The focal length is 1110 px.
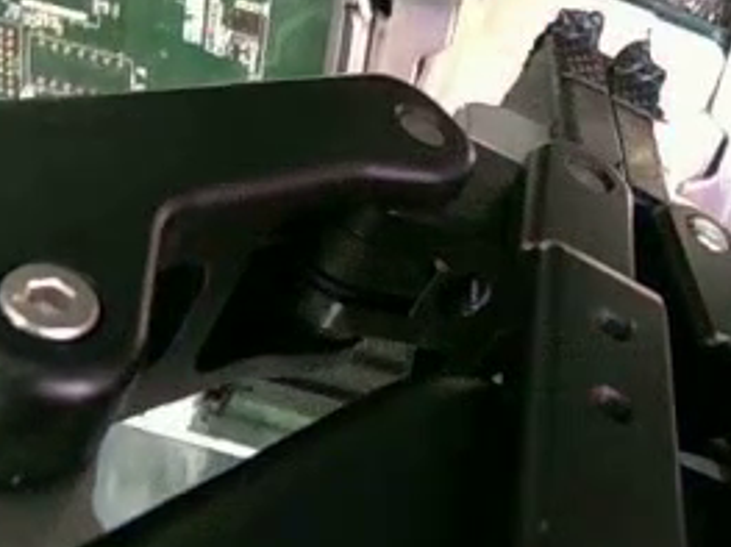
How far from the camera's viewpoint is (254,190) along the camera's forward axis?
3.72 inches

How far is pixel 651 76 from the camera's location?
154 mm

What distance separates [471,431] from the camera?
0.09 meters

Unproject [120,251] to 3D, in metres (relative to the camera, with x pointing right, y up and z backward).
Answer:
(-0.017, 0.002, -0.081)

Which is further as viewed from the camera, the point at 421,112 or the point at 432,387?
the point at 421,112

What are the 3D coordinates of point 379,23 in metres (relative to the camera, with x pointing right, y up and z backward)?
(0.002, 0.041, -0.178)

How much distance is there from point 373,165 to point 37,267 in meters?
0.04

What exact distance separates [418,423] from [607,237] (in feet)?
0.11

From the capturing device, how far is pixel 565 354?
8.5cm

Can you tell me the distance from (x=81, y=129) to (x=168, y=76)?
0.11 m

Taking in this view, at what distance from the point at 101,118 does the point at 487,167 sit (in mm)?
45

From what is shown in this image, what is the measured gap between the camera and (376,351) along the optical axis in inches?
4.43

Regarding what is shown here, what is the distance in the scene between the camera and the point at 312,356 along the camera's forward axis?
0.11 meters

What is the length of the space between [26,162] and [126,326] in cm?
1.8

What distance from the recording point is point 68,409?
7.2cm

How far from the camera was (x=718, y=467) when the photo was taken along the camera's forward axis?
0.310 ft

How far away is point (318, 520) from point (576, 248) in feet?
0.14

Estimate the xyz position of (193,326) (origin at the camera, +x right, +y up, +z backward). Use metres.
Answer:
(-0.015, -0.004, -0.100)

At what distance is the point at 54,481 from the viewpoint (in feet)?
0.25
